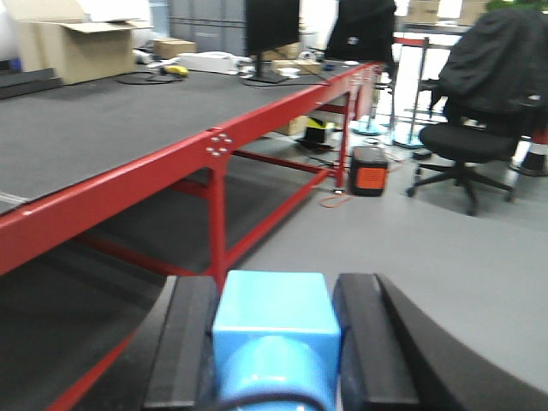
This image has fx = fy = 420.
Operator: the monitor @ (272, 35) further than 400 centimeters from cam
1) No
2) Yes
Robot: 1)
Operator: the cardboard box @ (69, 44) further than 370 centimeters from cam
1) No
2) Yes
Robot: 1)
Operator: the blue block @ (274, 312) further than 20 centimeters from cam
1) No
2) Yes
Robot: 1)
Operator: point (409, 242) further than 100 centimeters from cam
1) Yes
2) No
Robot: 1)
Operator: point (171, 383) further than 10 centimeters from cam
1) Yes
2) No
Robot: 2)
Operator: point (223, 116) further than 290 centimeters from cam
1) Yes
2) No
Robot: 2)
